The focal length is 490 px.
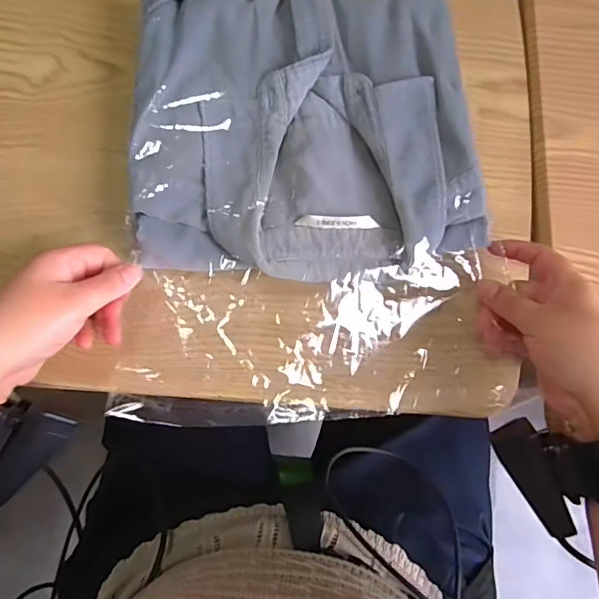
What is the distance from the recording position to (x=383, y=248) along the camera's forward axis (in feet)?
1.193

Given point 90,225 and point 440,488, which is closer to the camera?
point 90,225

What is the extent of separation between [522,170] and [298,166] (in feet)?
0.658

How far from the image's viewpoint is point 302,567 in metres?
0.346

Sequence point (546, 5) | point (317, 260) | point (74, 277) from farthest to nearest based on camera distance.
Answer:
point (546, 5)
point (317, 260)
point (74, 277)

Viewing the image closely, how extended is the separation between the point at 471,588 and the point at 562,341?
30.2 centimetres

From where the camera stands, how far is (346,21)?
392mm

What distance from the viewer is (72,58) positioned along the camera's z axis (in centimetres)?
42.9

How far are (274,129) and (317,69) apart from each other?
59 millimetres

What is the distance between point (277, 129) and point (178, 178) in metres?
0.084

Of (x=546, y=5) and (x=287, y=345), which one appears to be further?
(x=546, y=5)

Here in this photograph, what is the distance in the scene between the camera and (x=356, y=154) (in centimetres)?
37.7

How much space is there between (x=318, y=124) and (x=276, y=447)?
16.73 inches

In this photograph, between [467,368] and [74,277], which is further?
[467,368]

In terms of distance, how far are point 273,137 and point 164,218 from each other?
103 mm

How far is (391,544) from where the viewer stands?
461mm

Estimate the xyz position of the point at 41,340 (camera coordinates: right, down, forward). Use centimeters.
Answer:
(-15.7, 2.3, 30.2)

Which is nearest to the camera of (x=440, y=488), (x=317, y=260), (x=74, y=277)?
(x=74, y=277)

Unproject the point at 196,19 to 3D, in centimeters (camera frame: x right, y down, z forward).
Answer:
(-8.1, -22.1, 37.7)

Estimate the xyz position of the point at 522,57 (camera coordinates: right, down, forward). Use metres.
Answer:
(0.205, -0.225, 0.445)

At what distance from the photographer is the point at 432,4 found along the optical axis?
39.6 centimetres

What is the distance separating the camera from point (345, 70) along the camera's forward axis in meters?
0.384

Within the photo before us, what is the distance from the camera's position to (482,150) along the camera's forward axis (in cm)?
43.0
